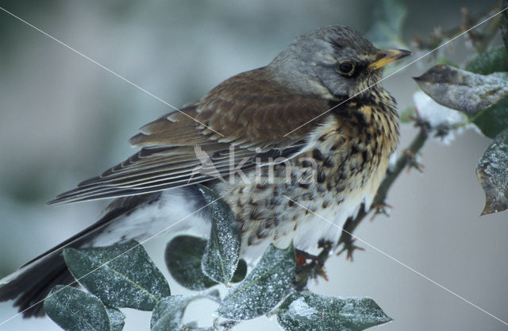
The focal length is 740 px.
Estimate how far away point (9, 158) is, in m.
0.329
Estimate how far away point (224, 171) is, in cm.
35.1
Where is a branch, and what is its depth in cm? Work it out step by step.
Pixel: (362, 213)
Edges: (298, 288), (429, 128)
Apparent size = sqrt((429 - 298)^2 + (288 - 128)^2) = 207 px
True size ≈ 10.0 cm
Distance from the camera = focal length * true size / apparent size = 740 * 10.0 / 207 = 35.7 cm
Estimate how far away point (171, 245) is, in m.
0.352
